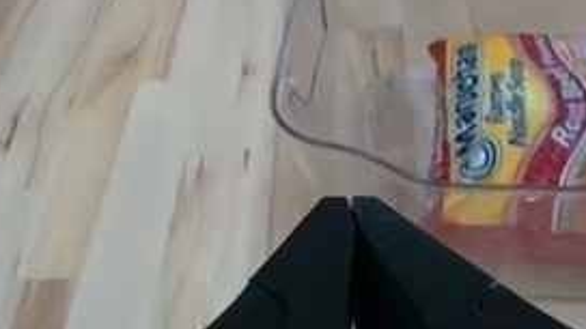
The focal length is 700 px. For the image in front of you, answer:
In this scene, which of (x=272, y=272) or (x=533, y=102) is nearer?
(x=272, y=272)

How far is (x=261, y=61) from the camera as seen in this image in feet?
1.558

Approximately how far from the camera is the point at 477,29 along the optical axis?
45.6cm

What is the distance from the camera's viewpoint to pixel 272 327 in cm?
6.6

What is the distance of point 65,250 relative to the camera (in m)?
0.393

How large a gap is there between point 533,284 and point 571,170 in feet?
0.185

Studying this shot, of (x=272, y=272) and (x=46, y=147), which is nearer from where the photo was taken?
(x=272, y=272)

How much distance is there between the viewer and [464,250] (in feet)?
1.114

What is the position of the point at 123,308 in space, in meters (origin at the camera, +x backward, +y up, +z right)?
(-0.360, -0.073, -0.086)

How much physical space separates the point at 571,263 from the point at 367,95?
16.1 cm

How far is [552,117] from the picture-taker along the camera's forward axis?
326 millimetres

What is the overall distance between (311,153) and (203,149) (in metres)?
0.069

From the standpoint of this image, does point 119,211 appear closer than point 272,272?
No

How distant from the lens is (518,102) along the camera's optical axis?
337mm

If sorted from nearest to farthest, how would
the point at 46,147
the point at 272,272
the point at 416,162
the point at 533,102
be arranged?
the point at 272,272 → the point at 533,102 → the point at 416,162 → the point at 46,147

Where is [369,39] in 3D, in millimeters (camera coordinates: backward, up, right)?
(-468, 85, 51)

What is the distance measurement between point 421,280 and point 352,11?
436 millimetres

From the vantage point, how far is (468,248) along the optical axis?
1.108ft

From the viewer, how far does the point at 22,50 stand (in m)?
0.536

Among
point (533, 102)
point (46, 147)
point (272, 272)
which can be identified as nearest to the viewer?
point (272, 272)

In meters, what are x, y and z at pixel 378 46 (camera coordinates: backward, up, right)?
(-0.463, 0.080, 0.057)

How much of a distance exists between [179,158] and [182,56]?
9.9 cm

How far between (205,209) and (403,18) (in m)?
0.196
